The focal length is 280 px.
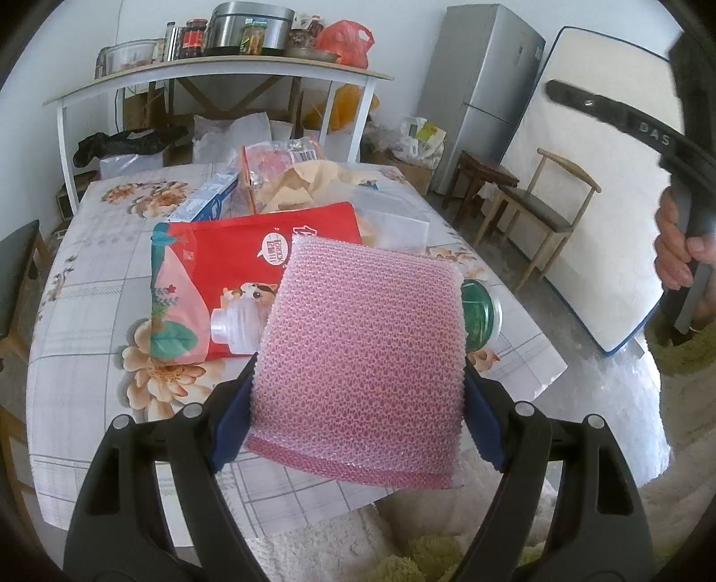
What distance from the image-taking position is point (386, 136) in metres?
1.613

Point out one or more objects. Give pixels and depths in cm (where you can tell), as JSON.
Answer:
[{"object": "red pouch", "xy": [250, 264]}, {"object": "green bottle", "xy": [481, 311]}, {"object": "pink sponge", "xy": [362, 358], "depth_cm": 9.6}]

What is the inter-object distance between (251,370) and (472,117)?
203.8 centimetres

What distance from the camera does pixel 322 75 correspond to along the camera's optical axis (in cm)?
64.3

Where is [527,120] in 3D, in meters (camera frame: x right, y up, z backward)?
(1.204, 1.180, -1.437)

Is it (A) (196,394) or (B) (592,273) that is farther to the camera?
(B) (592,273)

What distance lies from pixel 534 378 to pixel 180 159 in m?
1.299

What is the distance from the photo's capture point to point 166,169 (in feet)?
1.451

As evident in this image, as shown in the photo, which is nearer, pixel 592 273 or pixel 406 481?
pixel 406 481

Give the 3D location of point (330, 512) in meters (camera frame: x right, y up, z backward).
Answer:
(-0.019, -0.149, -0.134)

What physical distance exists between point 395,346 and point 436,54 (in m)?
2.483

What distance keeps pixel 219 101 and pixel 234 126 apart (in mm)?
626

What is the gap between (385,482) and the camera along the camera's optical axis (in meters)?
0.080

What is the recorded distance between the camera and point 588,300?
1181 millimetres

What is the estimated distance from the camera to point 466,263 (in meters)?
0.393

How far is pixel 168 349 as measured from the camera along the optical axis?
16.9 cm

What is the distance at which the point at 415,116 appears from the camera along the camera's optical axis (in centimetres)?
201.4

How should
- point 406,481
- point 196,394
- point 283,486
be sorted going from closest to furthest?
point 406,481 < point 283,486 < point 196,394
